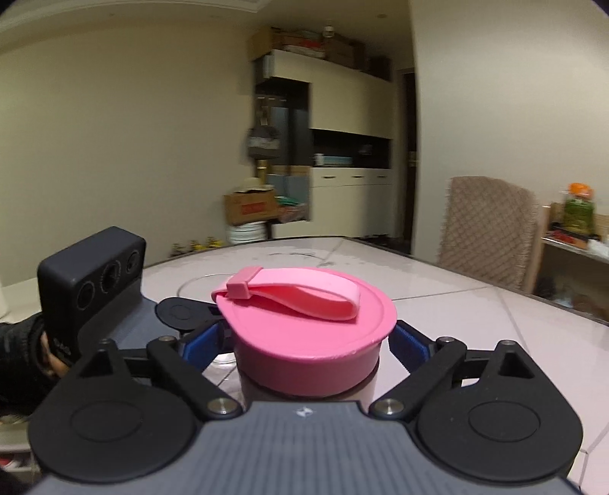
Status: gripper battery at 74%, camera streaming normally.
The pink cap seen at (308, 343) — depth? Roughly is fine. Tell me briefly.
The pink cap seen at (308, 343) has a depth from the camera of 11cm.
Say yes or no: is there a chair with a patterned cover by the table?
Yes, a chair with a patterned cover is by the table.
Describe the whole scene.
A black and grey gripper with blue pads is around a pink-topped container in front of a large pale table. A hand at the left holds a dark device, and a chair with a patterned cover stands on the far side of the table. Cabinets, cardboard boxes and a stack of white dishes are in the background.
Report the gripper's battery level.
The gripper's battery is at 74%.
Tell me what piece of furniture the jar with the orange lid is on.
The jar with the orange lid is on a shelf unit at the right side of the photo.
